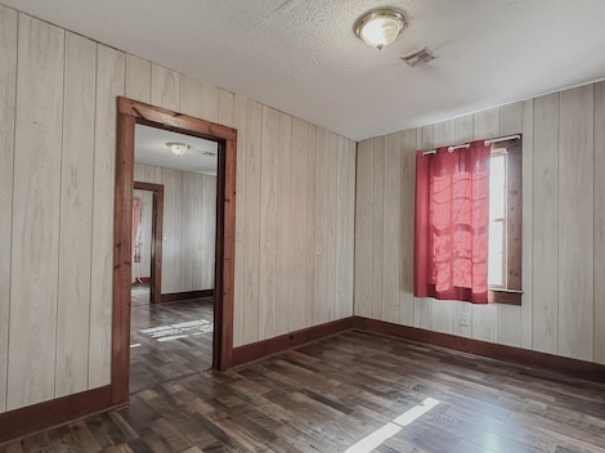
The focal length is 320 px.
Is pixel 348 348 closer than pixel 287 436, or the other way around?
pixel 287 436

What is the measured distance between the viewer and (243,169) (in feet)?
9.77

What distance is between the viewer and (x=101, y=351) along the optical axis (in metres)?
2.03

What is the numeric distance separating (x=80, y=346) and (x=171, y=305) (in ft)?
12.2

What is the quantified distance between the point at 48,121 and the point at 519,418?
3421 mm

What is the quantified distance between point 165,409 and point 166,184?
4.66m

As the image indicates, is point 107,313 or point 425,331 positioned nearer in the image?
point 107,313

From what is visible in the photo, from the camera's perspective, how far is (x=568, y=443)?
1.81m

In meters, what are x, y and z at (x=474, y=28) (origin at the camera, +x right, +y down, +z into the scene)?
(1.02, -1.17, 2.02)

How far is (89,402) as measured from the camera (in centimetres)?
195

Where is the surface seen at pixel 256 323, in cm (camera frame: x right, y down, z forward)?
(-44, 93, 303)

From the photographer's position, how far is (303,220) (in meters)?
3.55

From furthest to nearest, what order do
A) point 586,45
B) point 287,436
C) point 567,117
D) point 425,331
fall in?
point 425,331, point 567,117, point 586,45, point 287,436

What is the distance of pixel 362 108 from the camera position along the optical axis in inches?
128

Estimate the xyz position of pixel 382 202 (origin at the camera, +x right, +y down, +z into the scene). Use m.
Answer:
(0.97, -0.28, 4.03)

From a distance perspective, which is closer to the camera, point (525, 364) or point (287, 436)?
point (287, 436)

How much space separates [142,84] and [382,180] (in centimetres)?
278

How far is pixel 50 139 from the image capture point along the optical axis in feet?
6.23

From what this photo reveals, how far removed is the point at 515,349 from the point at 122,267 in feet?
11.2

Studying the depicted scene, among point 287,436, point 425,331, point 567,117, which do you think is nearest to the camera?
point 287,436

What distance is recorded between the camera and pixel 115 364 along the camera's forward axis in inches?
81.7

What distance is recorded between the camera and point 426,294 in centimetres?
352

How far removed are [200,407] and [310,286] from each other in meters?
1.80
